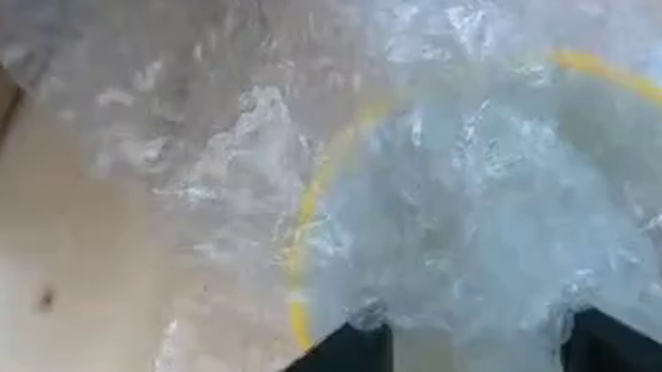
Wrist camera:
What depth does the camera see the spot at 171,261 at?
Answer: The distance from the camera to the spot at 171,261 is 25.6 cm.
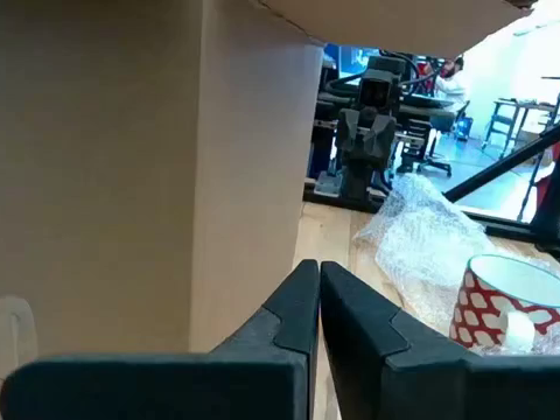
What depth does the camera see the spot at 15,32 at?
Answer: The distance from the camera to the spot at 15,32 is 16.3 cm.
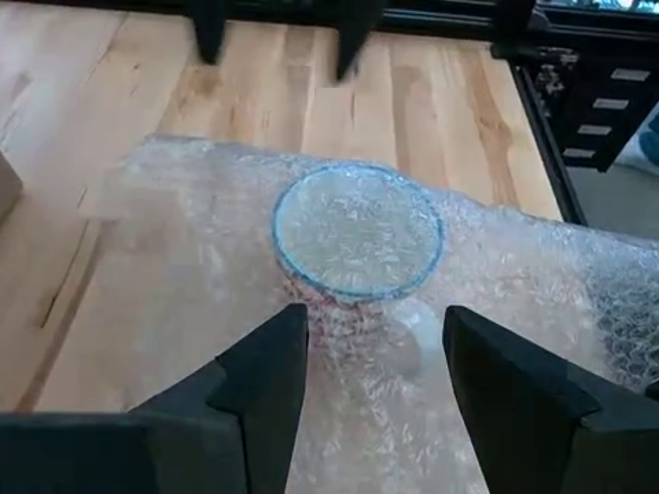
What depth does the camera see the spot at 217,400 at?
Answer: The distance from the camera to the spot at 217,400 is 6.2 cm.
